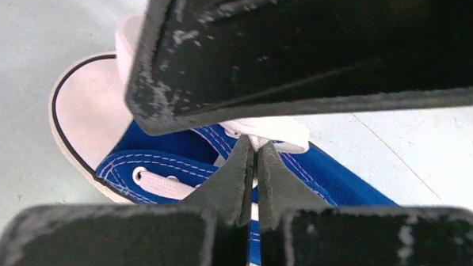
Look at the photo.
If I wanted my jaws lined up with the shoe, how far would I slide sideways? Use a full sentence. Centering the tool tip on the shoe calls for a sideways translation of 5.5 cm to the left.
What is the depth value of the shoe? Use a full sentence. From where the picture was taken, the shoe is about 16.9 cm away.
